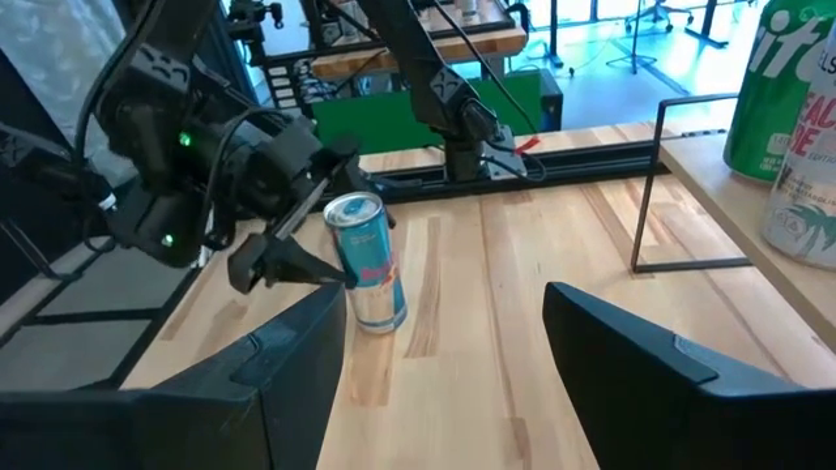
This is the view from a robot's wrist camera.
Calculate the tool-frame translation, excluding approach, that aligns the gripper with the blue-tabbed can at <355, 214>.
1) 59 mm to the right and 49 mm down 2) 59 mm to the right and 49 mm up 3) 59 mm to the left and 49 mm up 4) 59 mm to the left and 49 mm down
4)
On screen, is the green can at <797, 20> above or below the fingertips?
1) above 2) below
1)
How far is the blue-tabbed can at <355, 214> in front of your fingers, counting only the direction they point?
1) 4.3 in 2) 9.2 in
2)
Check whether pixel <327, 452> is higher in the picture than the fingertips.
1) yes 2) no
2)
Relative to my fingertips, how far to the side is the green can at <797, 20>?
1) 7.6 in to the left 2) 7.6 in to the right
2)
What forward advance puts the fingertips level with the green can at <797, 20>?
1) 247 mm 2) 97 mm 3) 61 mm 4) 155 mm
4)
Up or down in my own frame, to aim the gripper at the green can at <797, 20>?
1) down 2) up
2)
